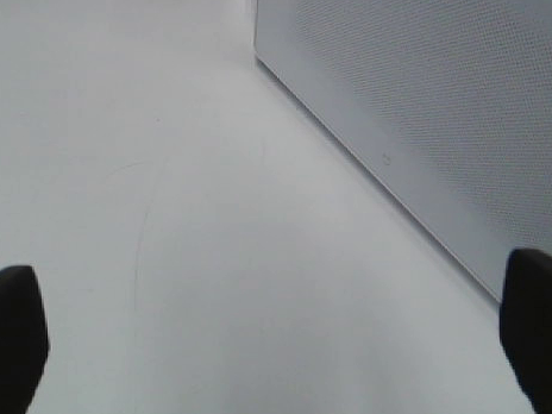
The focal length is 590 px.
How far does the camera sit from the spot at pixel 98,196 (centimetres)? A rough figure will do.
approx. 43 cm

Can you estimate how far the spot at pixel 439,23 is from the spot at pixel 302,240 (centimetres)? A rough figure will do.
approx. 17 cm

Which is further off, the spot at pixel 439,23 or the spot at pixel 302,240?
the spot at pixel 302,240

